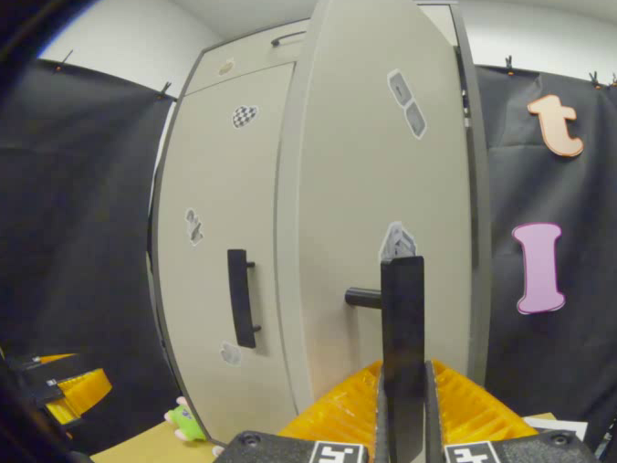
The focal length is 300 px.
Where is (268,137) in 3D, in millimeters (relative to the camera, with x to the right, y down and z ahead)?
(-66, -153, 409)

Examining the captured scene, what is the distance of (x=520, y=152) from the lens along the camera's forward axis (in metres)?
0.709

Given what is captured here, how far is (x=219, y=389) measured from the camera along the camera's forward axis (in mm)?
437

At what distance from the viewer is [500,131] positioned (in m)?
0.750

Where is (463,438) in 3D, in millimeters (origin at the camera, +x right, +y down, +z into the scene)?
(41, 74, 59)

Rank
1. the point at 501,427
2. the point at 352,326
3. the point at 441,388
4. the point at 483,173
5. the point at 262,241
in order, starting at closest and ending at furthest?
the point at 501,427 < the point at 441,388 < the point at 352,326 < the point at 483,173 < the point at 262,241

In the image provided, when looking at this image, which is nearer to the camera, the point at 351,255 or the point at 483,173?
the point at 351,255

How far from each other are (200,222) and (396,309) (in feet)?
1.302

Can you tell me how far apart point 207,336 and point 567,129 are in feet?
3.857

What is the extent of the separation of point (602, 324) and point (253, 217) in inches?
40.90

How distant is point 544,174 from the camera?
0.665 metres

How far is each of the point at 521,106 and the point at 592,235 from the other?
22.00 inches

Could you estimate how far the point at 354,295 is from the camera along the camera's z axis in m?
0.136

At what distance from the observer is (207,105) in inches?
18.66

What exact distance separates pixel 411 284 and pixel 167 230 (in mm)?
469

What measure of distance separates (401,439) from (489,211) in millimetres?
280

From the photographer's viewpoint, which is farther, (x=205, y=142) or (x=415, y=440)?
(x=205, y=142)

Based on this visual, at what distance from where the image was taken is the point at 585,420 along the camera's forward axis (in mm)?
474

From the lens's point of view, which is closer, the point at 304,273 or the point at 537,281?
the point at 304,273

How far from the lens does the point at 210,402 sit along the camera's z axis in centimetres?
45.2

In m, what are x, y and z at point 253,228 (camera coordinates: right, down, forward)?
(-0.078, -0.005, 0.404)

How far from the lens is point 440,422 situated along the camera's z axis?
0.236ft

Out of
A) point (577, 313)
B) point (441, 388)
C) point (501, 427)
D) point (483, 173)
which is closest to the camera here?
point (501, 427)
